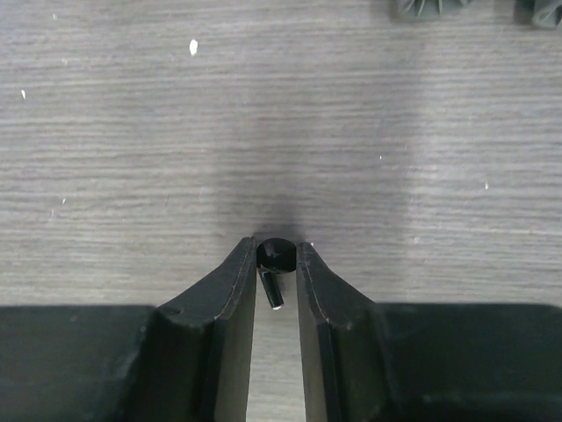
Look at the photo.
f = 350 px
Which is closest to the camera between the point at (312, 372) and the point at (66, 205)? point at (312, 372)
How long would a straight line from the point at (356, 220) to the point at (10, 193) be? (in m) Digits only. 0.162
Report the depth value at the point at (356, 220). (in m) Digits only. 0.148
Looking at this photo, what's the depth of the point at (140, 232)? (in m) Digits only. 0.158
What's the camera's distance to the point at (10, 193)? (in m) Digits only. 0.161
